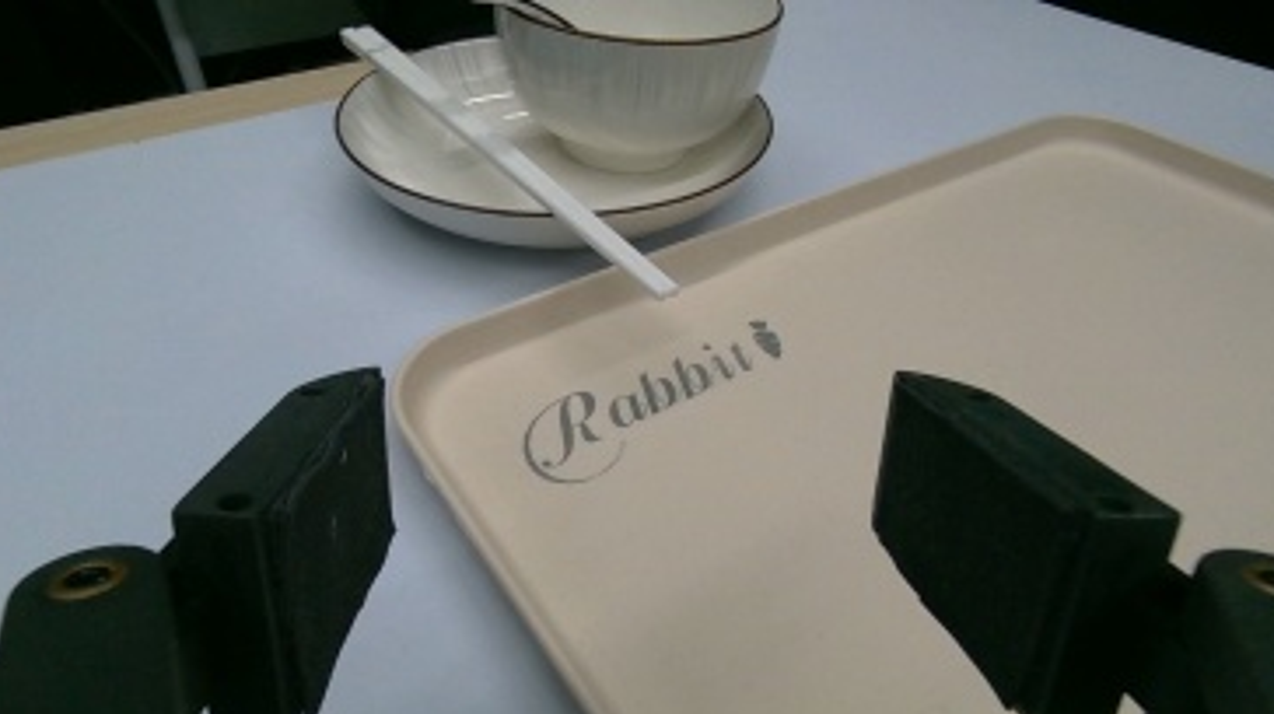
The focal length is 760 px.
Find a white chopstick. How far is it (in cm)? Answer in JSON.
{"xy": [365, 43], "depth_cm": 34.4}
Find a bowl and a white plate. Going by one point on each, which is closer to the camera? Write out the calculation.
Bowl: at (638, 78), depth ≈ 27.1 cm
White plate: at (421, 166), depth ≈ 32.8 cm
Compare the depths: 27.1 < 32.8
Closer to the camera: bowl
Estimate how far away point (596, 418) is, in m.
0.228
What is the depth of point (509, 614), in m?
0.186
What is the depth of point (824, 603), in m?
0.186
